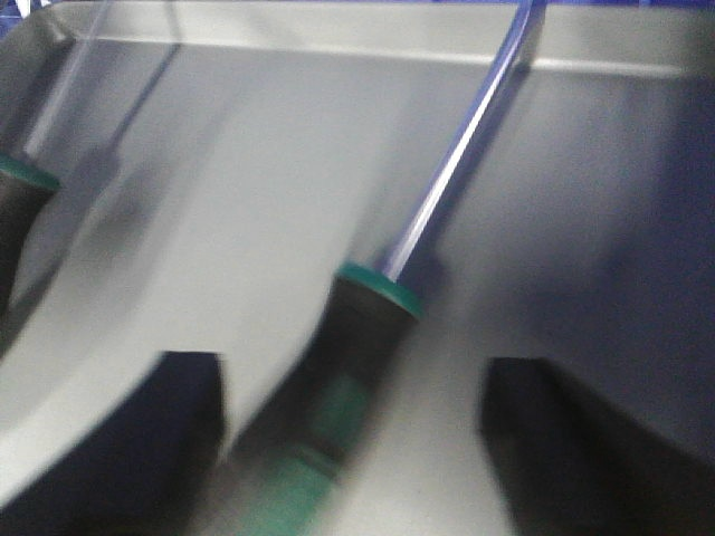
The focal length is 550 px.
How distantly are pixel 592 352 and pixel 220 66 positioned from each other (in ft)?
0.583

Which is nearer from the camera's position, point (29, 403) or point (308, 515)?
point (308, 515)

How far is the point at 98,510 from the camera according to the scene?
67mm

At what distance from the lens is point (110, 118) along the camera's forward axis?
0.797ft

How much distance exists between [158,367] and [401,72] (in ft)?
0.463

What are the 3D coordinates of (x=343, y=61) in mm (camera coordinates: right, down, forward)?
(-5, -71, 209)

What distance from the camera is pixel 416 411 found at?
161 mm

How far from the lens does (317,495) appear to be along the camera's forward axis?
0.134 metres

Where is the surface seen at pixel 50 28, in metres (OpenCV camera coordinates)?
(-0.151, -0.109, 0.275)

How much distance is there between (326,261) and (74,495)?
0.122m

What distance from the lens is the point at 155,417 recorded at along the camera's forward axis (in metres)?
0.085

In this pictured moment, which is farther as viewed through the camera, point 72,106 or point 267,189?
point 72,106

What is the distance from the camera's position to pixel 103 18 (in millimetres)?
262

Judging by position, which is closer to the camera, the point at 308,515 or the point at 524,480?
the point at 524,480

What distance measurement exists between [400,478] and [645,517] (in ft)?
0.327

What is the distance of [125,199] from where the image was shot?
0.225 meters

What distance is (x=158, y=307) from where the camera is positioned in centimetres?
20.5

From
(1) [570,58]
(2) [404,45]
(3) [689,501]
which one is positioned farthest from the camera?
(2) [404,45]

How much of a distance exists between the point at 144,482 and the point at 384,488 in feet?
0.330

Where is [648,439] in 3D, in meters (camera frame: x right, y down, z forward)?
(0.042, 0.027, 0.080)

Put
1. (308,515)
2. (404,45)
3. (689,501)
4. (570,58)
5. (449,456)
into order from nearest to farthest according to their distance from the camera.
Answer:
1. (689,501)
2. (308,515)
3. (449,456)
4. (570,58)
5. (404,45)

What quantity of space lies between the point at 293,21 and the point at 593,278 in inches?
5.70

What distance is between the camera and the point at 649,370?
0.471 ft
